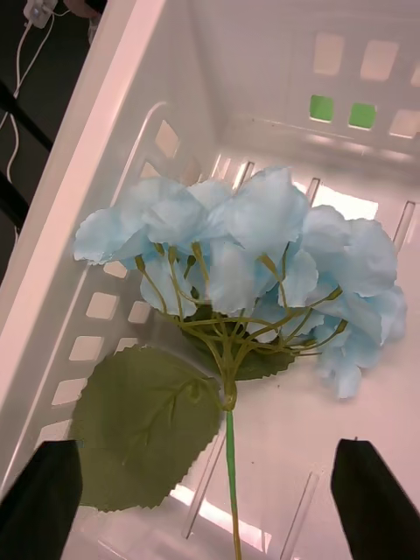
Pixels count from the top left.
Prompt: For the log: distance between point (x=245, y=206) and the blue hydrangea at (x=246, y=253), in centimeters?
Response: I'd say 2.0 centimeters.

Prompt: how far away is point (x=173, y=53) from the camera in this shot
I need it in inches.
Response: It's about 7.1 inches away.

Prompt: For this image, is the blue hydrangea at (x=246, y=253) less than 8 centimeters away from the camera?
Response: no

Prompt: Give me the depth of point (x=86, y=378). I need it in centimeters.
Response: About 20.1 centimeters.

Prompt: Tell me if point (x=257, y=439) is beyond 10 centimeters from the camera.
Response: yes

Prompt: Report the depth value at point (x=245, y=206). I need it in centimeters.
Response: Looks like 15.0 centimeters.

